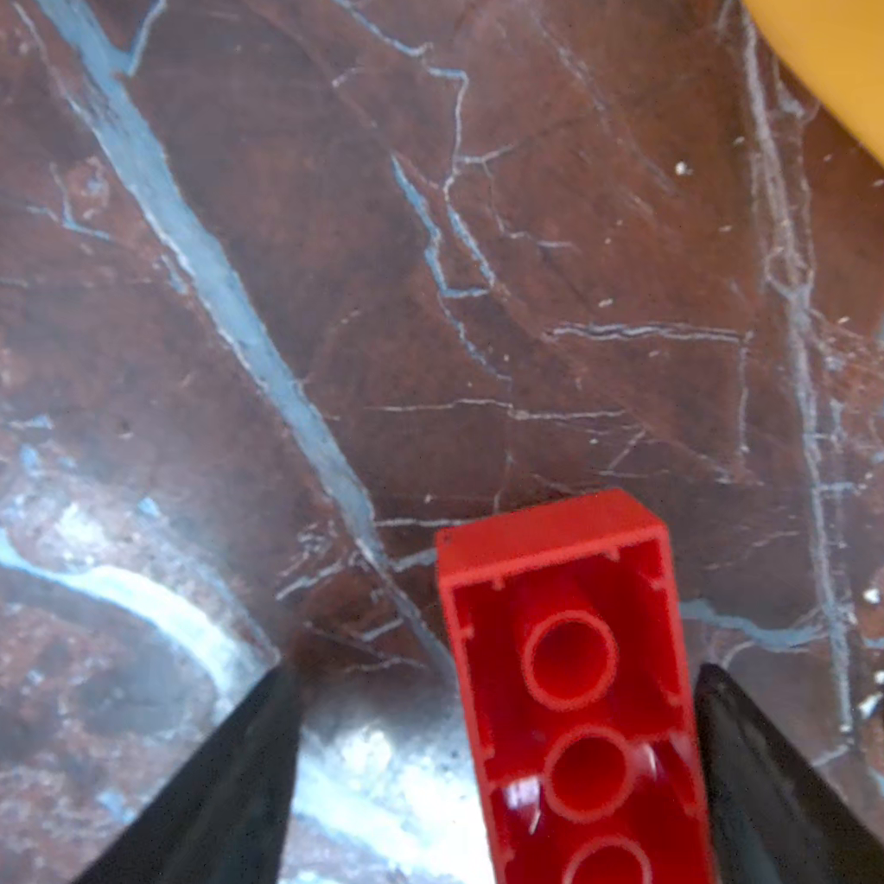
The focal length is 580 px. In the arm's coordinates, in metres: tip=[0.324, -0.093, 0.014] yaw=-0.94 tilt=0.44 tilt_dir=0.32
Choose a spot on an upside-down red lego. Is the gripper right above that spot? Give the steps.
Upside-down red lego: pixel (572, 717)
Where the gripper would land: (489, 707)
Error right in the image ~ 0.010 m
Error up in the image ~ 0.005 m
Image right, in the arm's axes = (cos(yaw), sin(yaw)) = (cos(-0.94), sin(-0.94)) = (0.590, -0.808)
Image up, in the arm's axes = (-sin(yaw), cos(yaw)) = (0.808, 0.590)
Move = error right * image right + error up * image up = 0.010 * (0.590, -0.808) + 0.005 * (0.808, 0.590) = (0.010, -0.005) m
New position = tip + move = (0.324, -0.093) + (0.010, -0.005) = (0.334, -0.098) m
Length of the move = sqrt(0.010**2 + (-0.005)**2) = 0.011 m
Lined up (within 0.02 m)? 0.011 < 0.02, so yes
